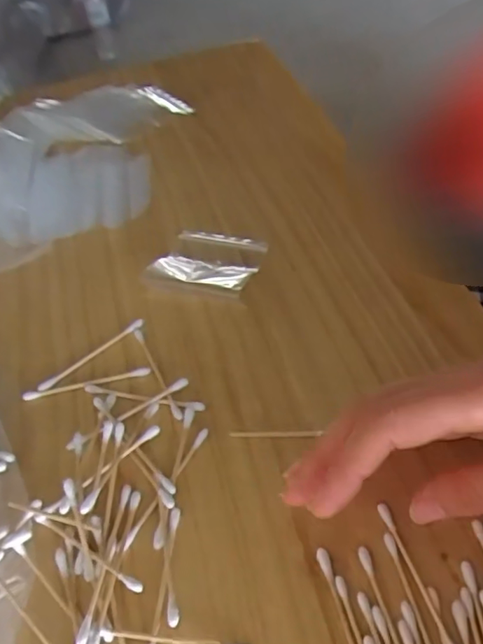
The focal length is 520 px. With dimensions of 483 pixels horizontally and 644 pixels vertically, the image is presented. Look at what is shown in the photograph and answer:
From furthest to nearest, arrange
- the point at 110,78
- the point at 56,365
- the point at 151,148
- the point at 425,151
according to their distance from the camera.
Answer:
the point at 425,151 → the point at 110,78 → the point at 151,148 → the point at 56,365

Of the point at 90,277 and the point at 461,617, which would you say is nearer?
the point at 461,617

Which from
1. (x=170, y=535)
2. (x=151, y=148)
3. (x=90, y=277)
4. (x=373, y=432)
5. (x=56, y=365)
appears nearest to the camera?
(x=373, y=432)

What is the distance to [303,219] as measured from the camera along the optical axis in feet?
1.247

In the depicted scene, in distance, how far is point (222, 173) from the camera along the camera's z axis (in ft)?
1.379

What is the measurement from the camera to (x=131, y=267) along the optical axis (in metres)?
0.363

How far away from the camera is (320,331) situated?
1.046ft

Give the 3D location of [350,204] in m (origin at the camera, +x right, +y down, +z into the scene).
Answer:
(0.267, -0.288, 1.280)

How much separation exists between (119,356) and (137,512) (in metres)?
0.097

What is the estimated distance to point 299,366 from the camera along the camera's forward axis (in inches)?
11.97

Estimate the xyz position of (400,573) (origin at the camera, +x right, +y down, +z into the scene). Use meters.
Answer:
(0.070, 0.110, 0.230)

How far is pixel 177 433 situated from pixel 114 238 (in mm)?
167

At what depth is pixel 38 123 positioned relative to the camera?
0.474 meters

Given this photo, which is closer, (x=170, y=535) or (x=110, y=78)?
(x=170, y=535)

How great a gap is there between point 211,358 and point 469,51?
108.0 cm

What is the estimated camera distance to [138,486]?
0.263 meters

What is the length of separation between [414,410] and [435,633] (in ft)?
0.309

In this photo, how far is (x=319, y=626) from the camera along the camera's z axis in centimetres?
22.0

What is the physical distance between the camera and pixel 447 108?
1149mm

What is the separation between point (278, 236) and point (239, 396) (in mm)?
129

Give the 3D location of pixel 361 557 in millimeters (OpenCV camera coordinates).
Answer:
(53, 105, 233)

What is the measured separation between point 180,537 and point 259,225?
0.221 metres
